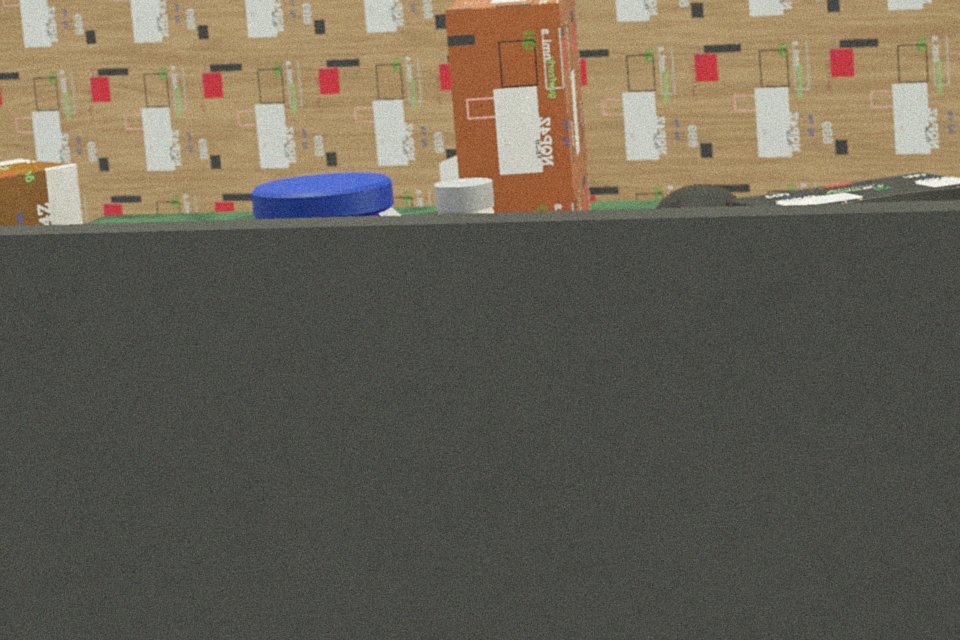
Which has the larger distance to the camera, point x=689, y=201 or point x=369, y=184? point x=689, y=201
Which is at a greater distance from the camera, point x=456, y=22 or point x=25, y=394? point x=456, y=22
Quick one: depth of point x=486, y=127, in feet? 5.3 feet
